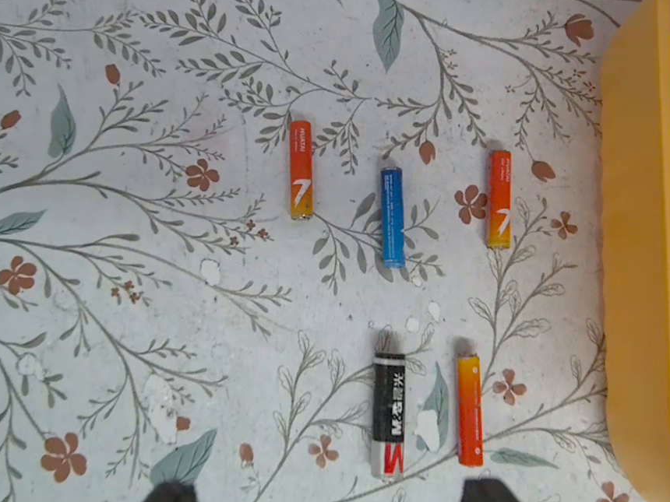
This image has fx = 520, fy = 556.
**Question:** How far off is the spot at pixel [211, 348] from whoever took this picture (inches)?
**Answer:** 9.3 inches

**Question:** What's the camera's distance to the spot at pixel [377, 279] (inches)?
**Answer:** 9.5 inches

**Question:** i need the depth for the spot at pixel [526, 75]
Measure in inches.
**Answer:** 10.0 inches

**Question:** please estimate depth for the spot at pixel [125, 331]
Measure in inches.
**Answer:** 9.3 inches

**Question:** How far would I have to move to get from the spot at pixel [526, 75] to the spot at pixel [109, 268] in a straight line (inches)?
**Answer:** 8.5 inches

